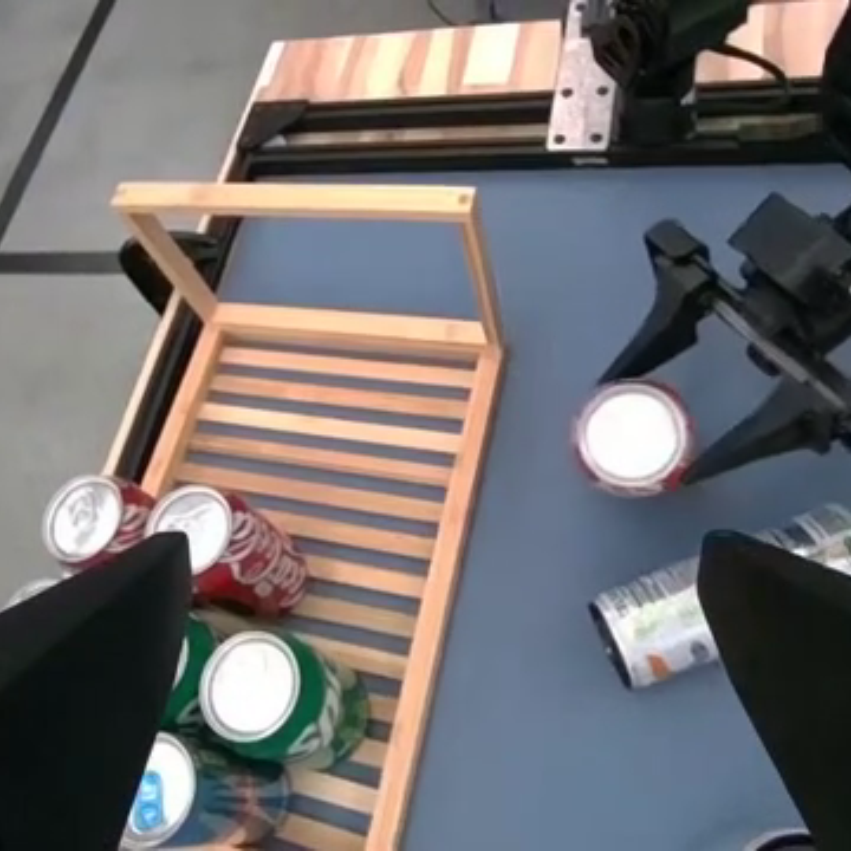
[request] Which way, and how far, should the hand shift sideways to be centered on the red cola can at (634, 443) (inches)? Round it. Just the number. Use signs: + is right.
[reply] 5
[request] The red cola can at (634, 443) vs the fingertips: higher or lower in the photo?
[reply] higher
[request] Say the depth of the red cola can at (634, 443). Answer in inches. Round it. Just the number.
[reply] 17
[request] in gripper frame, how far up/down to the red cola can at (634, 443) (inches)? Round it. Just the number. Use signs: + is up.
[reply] -4
